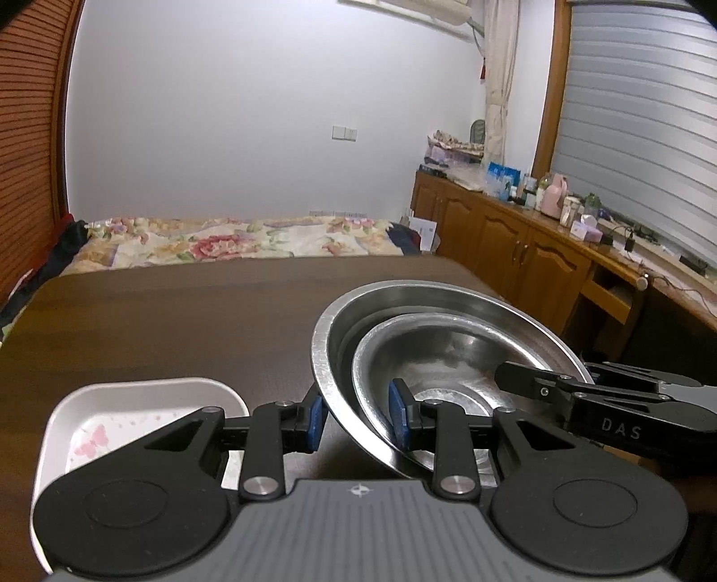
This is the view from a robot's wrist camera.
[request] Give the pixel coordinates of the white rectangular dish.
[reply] (134,394)
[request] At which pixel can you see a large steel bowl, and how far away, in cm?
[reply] (358,308), 19.2 cm
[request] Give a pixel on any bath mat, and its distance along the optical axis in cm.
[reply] I'd need a view that shows the bath mat, and this one doesn't.
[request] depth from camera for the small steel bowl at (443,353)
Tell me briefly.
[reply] In camera coordinates, the small steel bowl at (443,353) has a depth of 21.5 cm.
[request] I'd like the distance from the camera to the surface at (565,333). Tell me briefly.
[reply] The surface at (565,333) lies at roughly 122.1 cm from the camera.
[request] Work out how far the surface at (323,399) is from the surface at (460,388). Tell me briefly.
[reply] As the crow flies, the surface at (323,399) to the surface at (460,388) is 11.6 cm.
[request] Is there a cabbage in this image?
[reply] No.
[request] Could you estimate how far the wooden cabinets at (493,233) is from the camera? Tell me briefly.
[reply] Looking through the camera, the wooden cabinets at (493,233) is about 157.6 cm away.
